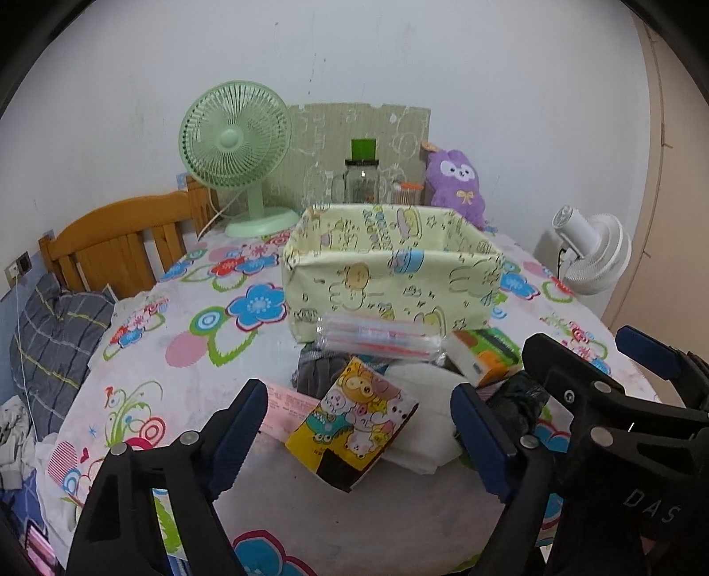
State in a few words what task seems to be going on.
Tidying small items into a basket
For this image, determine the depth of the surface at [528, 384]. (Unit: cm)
18.4
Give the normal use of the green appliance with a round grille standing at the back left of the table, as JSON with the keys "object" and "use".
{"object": "electric fan", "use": "blowing air to cool people or a room"}
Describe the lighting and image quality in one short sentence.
The room is evenly but somewhat dimly lit, and the wide-angle view has dark, rounded corners.
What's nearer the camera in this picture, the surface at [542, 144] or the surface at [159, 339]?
surface at [159, 339]
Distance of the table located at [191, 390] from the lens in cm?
21.2
